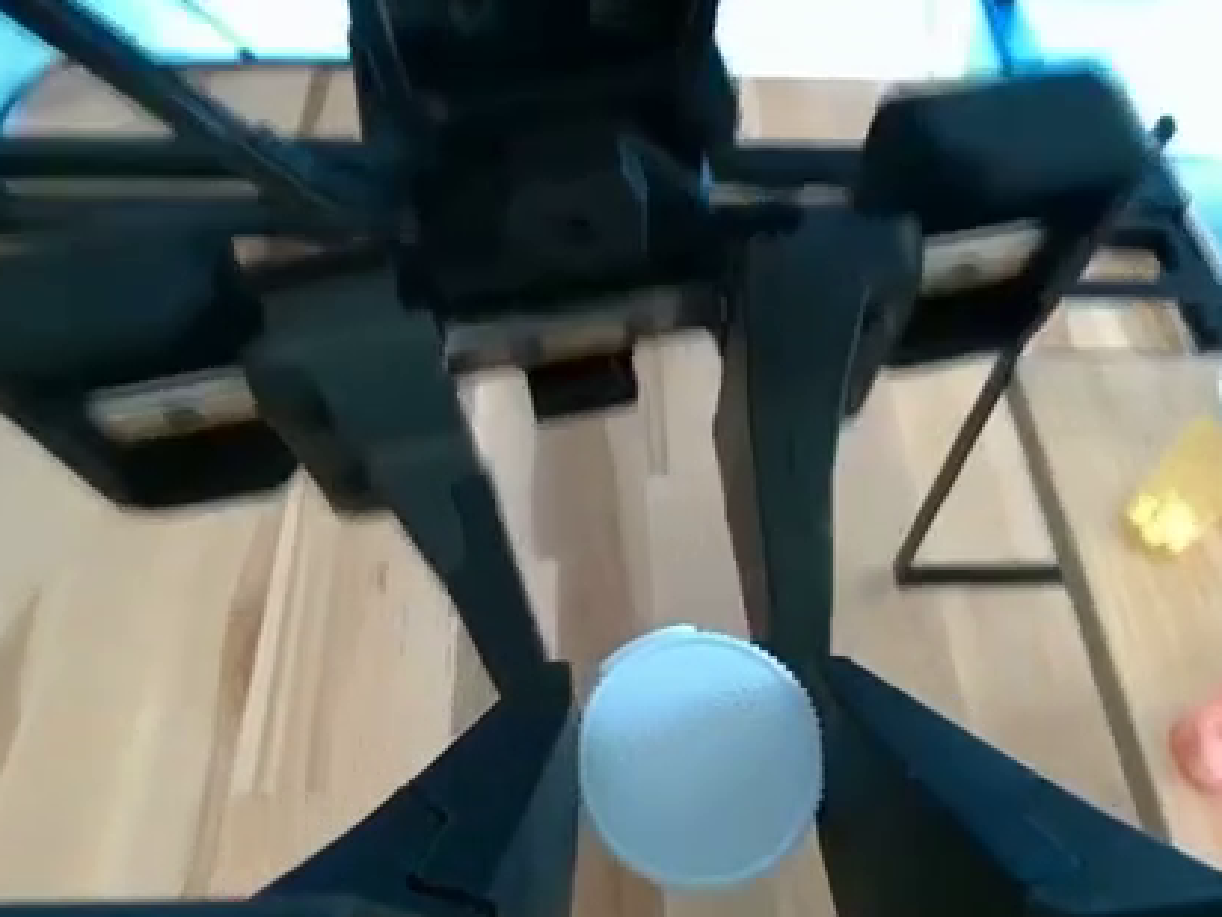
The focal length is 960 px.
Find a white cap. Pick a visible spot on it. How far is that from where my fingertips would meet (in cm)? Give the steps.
Where the fingertips would meet: at (703, 697), depth: about 10.9 cm
White cap: at (698, 746), depth: about 10.0 cm
Forward = object depth - fingertip depth = 10.0 - 10.9 = -0.9 cm
Right of the fingertips: about -0.1 cm
Down from the fingertips: about 0.4 cm
Straight-line distance = sqrt(forward^2 + right^2 + down^2) = sqrt((-0.9)^2 + (-0.1)^2 + 0.4^2) = 1.0 cm
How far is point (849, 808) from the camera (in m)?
0.087
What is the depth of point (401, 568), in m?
0.447
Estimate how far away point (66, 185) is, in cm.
56.8
